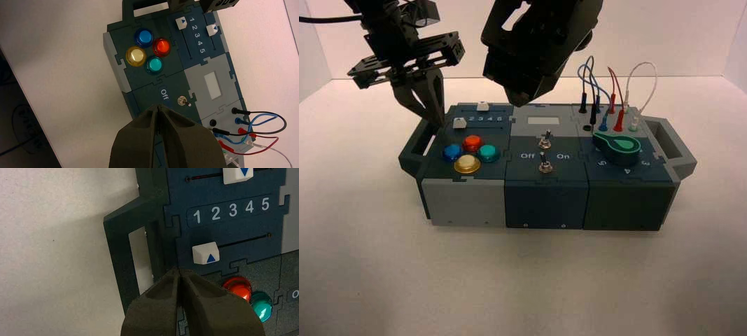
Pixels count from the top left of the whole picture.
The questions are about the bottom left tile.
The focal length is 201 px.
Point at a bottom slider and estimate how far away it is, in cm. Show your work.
Location: (205, 253)
Edges: (192, 256), (219, 250)
Size in the image = √((219 - 192)² + (256 - 250)²) = 28 px
Physical size ≈ 2.0 cm
Distance = focal length × physical size / size in the image = 201 × 2.0 / 28 = 14.4 cm
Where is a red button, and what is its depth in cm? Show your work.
Location: (238, 288)
Edges: (227, 278), (251, 292)
Size in the image = √((251 - 227)² + (292 - 278)²) = 28 px
Physical size ≈ 2.4 cm
Distance = focal length × physical size / size in the image = 201 × 2.4 / 28 = 17.2 cm
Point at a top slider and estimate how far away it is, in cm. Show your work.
Location: (238, 173)
Edges: (222, 174), (253, 170)
Size in the image = √((253 - 222)² + (174 - 170)²) = 31 px
Physical size ≈ 2.0 cm
Distance = focal length × physical size / size in the image = 201 × 2.0 / 31 = 13.0 cm
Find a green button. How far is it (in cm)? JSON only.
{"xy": [261, 306], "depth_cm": 18.2}
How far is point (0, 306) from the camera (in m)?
0.21
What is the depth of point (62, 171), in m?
0.19
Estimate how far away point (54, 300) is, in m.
0.22
